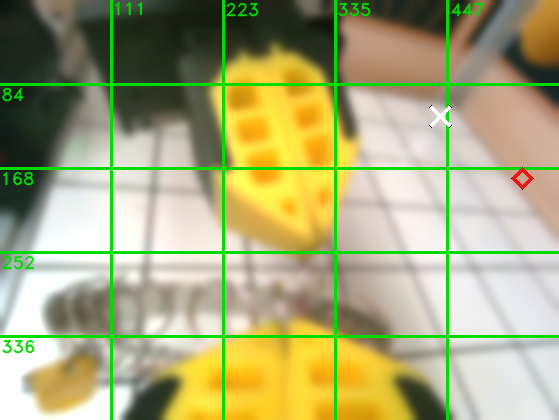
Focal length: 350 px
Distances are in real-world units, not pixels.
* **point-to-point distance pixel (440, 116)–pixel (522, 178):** 19.3 cm.
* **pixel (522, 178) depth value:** 63.9 cm.
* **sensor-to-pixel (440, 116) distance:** 70.5 cm.
